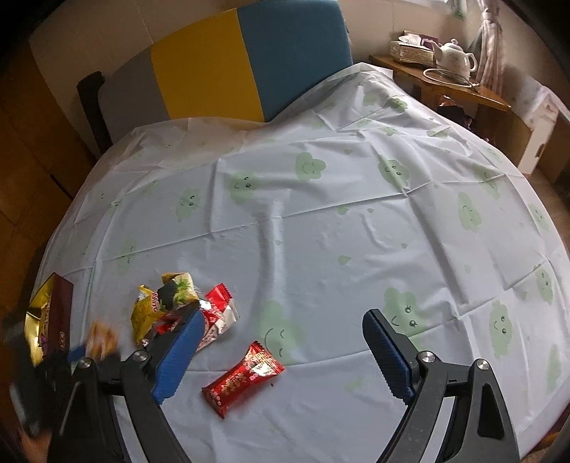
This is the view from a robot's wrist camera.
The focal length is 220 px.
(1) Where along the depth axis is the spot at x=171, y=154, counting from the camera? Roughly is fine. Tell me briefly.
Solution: In camera coordinates, the spot at x=171, y=154 has a depth of 24 in.
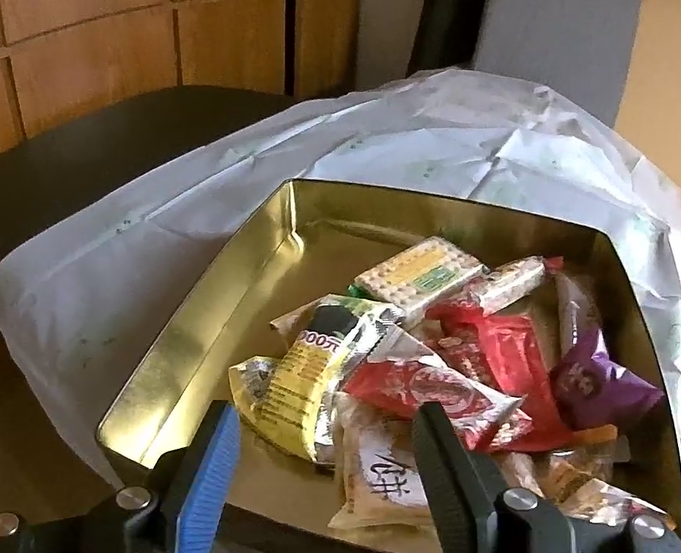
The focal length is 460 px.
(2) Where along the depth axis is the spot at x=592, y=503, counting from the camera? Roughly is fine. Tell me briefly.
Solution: In camera coordinates, the spot at x=592, y=503 has a depth of 7 in.
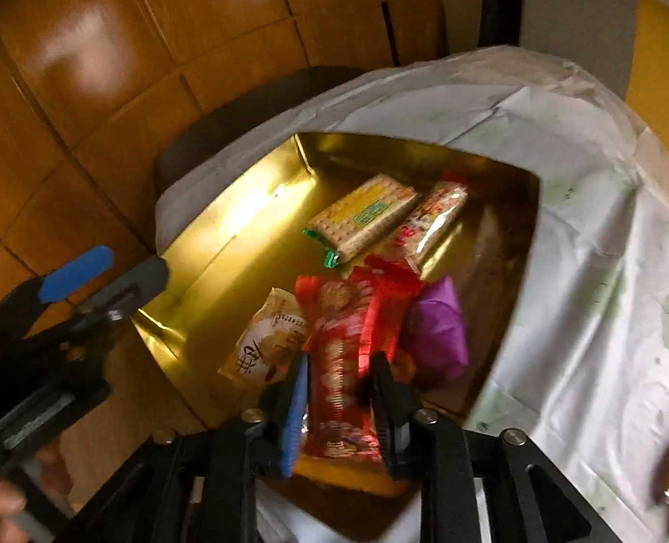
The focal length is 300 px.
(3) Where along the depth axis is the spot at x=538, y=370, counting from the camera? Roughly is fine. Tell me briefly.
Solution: In camera coordinates, the spot at x=538, y=370 has a depth of 6 in.
